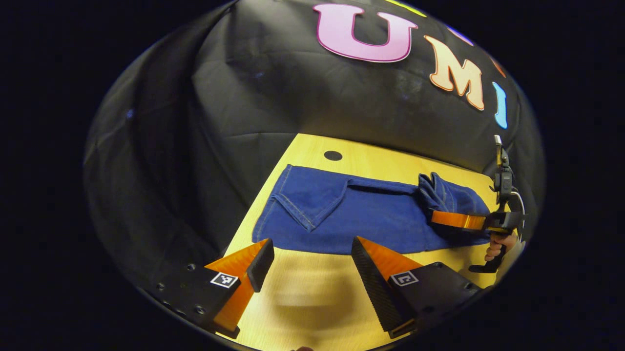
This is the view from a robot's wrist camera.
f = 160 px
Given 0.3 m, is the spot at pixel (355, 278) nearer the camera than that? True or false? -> True.
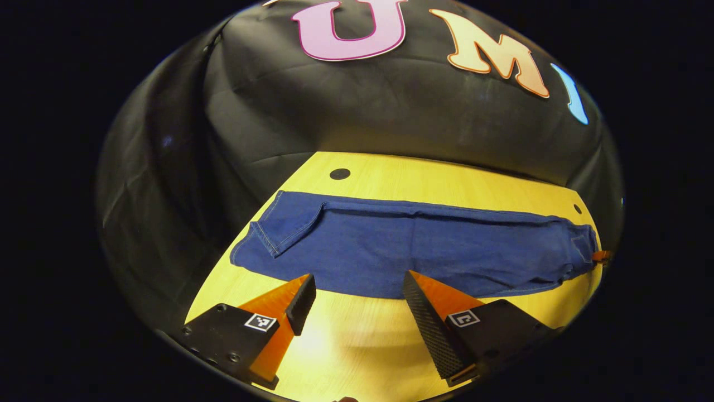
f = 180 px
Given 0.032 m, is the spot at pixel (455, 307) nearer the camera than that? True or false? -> False.
